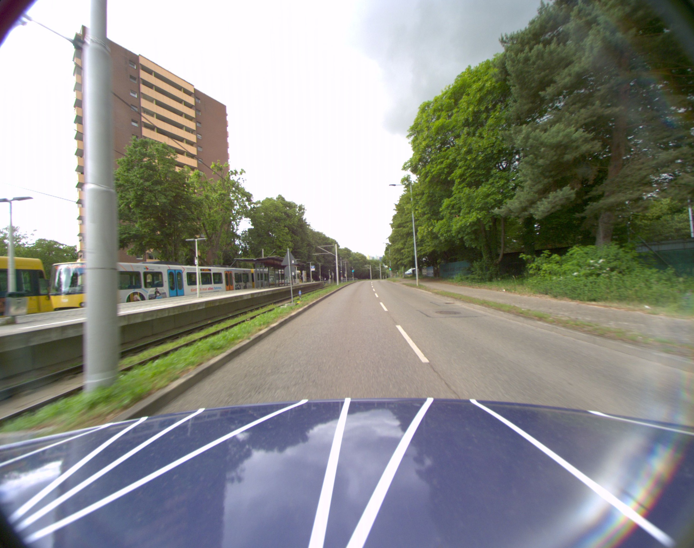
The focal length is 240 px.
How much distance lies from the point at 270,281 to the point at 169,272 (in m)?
12.2

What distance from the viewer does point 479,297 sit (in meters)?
12.8

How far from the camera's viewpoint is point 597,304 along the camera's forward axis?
8244 millimetres

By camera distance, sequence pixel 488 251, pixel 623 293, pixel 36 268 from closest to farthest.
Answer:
pixel 623 293 < pixel 36 268 < pixel 488 251

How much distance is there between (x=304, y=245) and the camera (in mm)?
60979

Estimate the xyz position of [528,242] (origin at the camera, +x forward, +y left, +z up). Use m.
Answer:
(18.38, -13.58, 2.62)

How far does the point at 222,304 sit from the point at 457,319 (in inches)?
477

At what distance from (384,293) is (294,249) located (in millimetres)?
43223

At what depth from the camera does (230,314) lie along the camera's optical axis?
15.4 m

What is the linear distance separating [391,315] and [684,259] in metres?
17.3

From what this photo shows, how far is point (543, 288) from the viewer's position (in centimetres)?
1108

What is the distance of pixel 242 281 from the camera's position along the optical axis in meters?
28.6

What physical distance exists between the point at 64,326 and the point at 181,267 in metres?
13.6

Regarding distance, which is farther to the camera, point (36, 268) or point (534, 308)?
point (36, 268)

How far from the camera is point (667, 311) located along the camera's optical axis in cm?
665

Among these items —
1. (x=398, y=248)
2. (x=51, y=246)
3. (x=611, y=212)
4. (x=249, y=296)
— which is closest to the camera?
(x=611, y=212)

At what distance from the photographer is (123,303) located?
47.9 ft

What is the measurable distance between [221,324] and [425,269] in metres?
37.9

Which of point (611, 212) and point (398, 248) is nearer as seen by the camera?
point (611, 212)

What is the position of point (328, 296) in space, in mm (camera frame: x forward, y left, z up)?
(17681, 1417, -1462)

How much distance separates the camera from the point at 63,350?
269 inches

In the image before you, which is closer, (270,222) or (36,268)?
(36,268)

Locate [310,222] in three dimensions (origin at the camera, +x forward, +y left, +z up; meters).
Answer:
(67.18, 10.37, 15.04)
